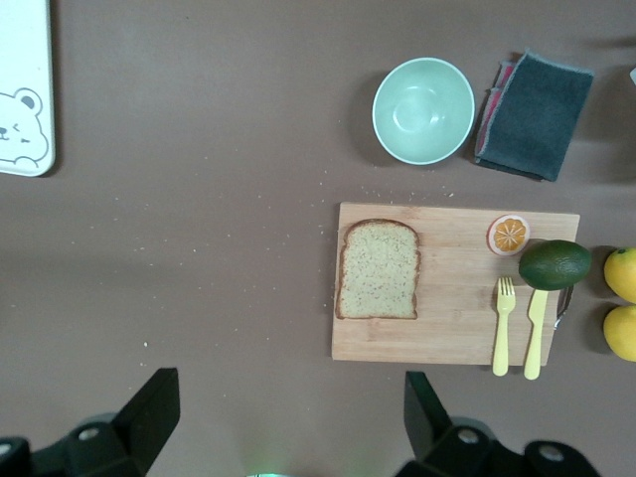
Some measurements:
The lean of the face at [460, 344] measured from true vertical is 89 degrees.
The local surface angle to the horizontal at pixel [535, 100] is 4 degrees.
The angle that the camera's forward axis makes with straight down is 15 degrees.
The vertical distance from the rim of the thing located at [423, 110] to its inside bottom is 0.042 metres.
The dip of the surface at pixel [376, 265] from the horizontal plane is 4 degrees.
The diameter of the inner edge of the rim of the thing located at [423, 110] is 0.107 metres.
